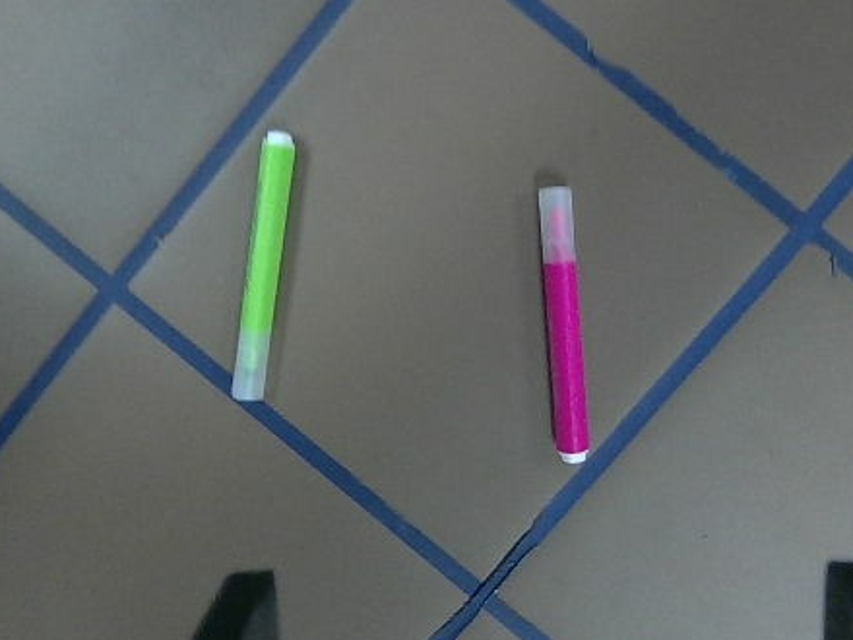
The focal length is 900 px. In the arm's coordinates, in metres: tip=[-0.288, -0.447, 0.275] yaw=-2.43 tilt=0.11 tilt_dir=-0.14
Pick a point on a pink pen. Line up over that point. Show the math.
Pink pen: pixel (563, 313)
Where the gripper would land: (549, 369)
Error right in the image ≈ 0.006 m
Error up in the image ≈ 0.027 m
Image right, in the arm's axes = (cos(yaw), sin(yaw)) = (cos(-2.43), sin(-2.43)) = (-0.757, -0.653)
Image up, in the arm's axes = (-sin(yaw), cos(yaw)) = (0.653, -0.757)
Move = error right × image right + error up × image up = 0.006 × (-0.757, -0.653) + 0.027 × (0.653, -0.757) = (0.013, -0.024) m
Target = tip + move = (-0.288, -0.447) + (0.013, -0.024) = (-0.275, -0.471) m
Length of the move = √(0.013² + (-0.024)²) = 0.027 m
Already lined up (within 0.02 m)? 0.027 ≥ 0.02, so no
